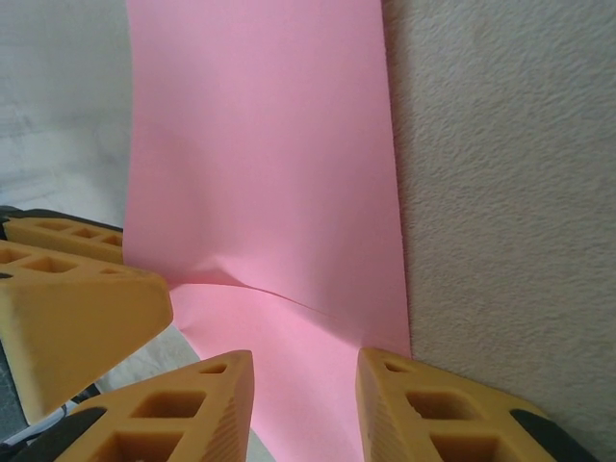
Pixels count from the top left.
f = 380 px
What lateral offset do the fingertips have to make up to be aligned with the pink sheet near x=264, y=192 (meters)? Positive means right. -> -0.012
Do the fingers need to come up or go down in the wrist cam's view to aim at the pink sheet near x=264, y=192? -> up
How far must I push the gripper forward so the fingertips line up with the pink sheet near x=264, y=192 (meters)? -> 0.024
